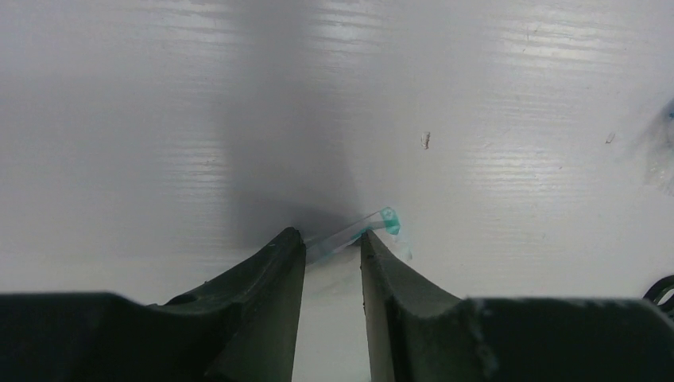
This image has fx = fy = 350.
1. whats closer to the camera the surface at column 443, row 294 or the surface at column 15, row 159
surface at column 443, row 294
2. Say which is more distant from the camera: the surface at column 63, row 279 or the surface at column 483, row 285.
surface at column 483, row 285
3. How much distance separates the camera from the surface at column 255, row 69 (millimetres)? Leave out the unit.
118
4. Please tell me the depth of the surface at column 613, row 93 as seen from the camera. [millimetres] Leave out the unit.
147
